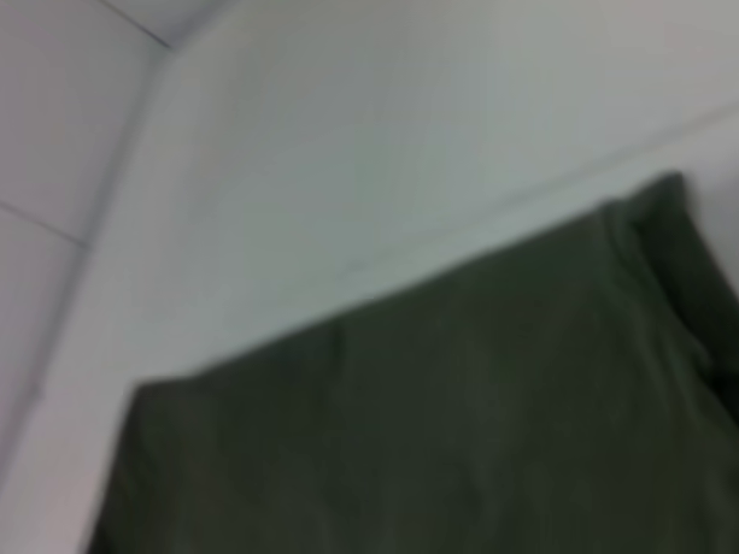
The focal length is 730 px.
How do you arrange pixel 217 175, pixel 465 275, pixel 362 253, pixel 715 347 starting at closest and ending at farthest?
1. pixel 715 347
2. pixel 465 275
3. pixel 362 253
4. pixel 217 175

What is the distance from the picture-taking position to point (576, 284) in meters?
0.381

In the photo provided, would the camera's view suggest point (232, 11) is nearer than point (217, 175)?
No

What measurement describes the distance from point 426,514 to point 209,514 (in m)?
0.209

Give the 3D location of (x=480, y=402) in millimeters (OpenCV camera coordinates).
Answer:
(60, 69, 396)

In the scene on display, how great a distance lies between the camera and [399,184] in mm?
552

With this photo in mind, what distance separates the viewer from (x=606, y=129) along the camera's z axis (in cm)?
42.1

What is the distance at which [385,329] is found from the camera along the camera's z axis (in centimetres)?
48.3

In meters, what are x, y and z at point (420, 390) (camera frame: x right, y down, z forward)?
(0.030, 0.068, 0.434)

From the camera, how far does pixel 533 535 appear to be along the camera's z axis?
33.8cm

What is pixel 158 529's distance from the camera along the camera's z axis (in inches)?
22.55

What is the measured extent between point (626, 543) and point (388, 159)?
14.06 inches

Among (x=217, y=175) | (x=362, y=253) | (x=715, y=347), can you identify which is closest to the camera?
(x=715, y=347)

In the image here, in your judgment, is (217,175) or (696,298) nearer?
(696,298)

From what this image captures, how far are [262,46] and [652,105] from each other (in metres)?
0.633

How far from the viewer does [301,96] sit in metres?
0.766

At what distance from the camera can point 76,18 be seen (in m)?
1.154

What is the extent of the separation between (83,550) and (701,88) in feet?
1.967

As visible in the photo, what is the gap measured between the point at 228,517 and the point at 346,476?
117 mm

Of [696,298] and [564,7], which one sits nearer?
[696,298]

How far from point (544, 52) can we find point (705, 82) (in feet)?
0.447

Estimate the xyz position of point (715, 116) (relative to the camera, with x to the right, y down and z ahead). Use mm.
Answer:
(175, -81, 371)

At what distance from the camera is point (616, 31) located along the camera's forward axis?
1.491 ft
